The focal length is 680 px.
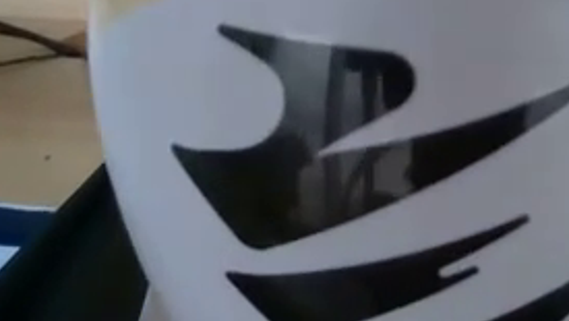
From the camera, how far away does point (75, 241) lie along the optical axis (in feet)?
0.309

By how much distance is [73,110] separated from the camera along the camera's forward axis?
40.5cm

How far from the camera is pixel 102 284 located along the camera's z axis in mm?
93

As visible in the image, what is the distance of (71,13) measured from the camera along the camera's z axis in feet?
1.715

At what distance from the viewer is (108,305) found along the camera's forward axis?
95 millimetres

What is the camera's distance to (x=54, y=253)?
9.2 centimetres

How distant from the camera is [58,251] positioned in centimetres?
9.3
